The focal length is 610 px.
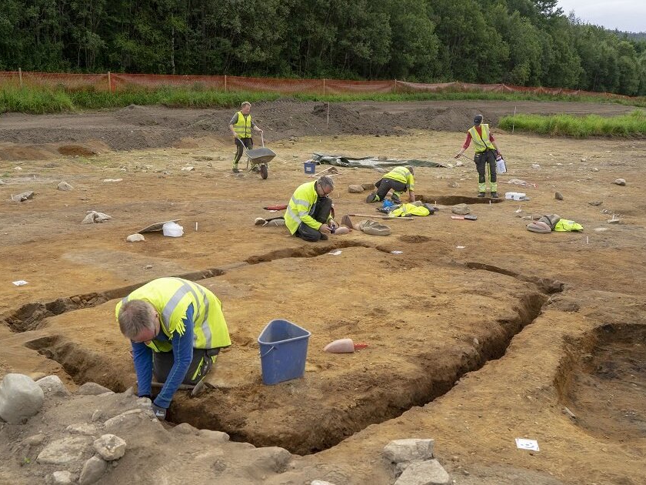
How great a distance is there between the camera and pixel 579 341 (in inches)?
215

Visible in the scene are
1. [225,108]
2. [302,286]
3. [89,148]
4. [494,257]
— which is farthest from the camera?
[225,108]

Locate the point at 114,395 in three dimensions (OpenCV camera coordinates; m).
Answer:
(-1.34, 0.98, 3.89)

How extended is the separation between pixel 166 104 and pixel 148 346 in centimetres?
2060

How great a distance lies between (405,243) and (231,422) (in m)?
4.95

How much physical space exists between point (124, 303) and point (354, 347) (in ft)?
6.69

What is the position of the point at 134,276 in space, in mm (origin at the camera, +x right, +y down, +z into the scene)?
(-2043, 372, 6557)

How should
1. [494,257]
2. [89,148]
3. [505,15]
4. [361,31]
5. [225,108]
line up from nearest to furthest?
[494,257] < [89,148] < [225,108] < [361,31] < [505,15]

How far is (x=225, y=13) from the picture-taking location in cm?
2986

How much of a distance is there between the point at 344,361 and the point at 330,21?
35143mm

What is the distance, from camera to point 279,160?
16448 millimetres

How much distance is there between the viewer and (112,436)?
3420 millimetres

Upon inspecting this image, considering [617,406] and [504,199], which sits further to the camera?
[504,199]

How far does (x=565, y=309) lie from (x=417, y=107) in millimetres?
25639

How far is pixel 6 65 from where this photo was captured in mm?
24320

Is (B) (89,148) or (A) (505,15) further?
(A) (505,15)

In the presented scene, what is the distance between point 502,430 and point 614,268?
4.46m

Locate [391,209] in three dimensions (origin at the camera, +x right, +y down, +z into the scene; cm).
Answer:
(116, -56, 1040)

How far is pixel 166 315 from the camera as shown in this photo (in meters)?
3.75

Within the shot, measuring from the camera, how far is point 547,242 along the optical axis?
28.8 feet

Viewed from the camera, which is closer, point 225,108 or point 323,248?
point 323,248

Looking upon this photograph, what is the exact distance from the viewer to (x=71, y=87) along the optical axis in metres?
21.7

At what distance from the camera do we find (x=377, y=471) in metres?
3.41
